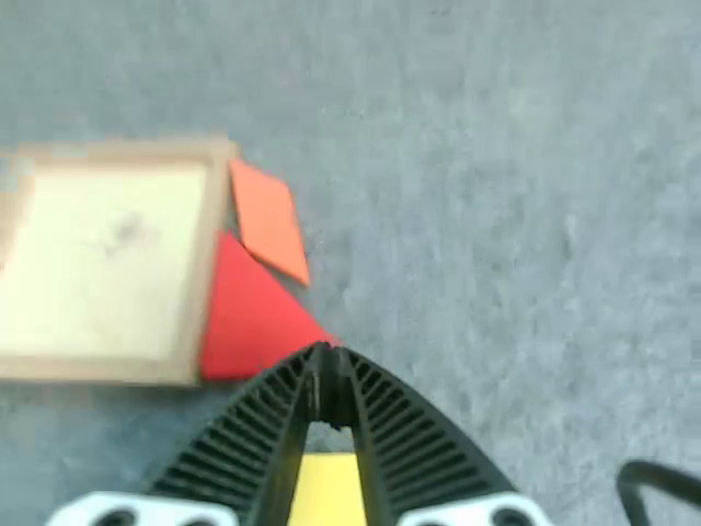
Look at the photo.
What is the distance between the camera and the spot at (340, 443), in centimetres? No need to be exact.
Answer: Its depth is about 19 centimetres.
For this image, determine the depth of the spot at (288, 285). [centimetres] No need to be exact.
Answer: Somewhere near 22 centimetres.
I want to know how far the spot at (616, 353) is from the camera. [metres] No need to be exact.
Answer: The camera is 0.19 metres from the spot at (616, 353).
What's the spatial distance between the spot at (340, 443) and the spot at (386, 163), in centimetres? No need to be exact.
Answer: I'd say 13 centimetres.
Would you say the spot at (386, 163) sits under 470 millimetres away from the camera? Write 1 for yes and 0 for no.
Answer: 1
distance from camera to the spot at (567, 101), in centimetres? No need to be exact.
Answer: I'd say 24 centimetres.
